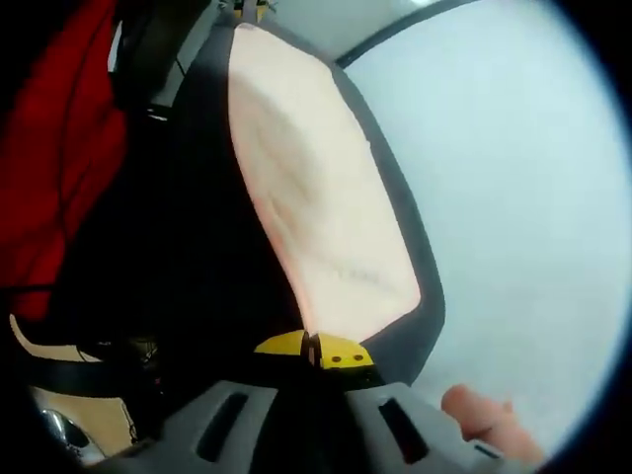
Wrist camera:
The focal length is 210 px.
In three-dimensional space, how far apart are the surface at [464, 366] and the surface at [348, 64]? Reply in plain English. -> The distance from the surface at [464, 366] to the surface at [348, 64] is 143.5 cm.
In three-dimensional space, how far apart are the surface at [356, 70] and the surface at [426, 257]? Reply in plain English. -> The distance from the surface at [356, 70] to the surface at [426, 257] is 96.3 cm.
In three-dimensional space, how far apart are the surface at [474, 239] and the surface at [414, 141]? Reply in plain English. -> The distance from the surface at [474, 239] to the surface at [414, 141] is 40.6 cm.
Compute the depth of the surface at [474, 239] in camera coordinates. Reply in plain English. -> The estimated depth of the surface at [474, 239] from the camera is 49.8 cm.
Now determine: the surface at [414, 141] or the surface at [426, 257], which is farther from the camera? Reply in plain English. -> Comparing the surface at [426, 257] and the surface at [414, 141], the more distant object is the surface at [414, 141].
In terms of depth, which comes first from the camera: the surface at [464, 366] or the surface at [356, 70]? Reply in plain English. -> Between the surface at [464, 366] and the surface at [356, 70], the one closer to the camera is the surface at [464, 366].
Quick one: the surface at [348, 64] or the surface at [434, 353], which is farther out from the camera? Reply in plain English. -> Looking at the surface at [434, 353] and the surface at [348, 64], the one further back is the surface at [348, 64].
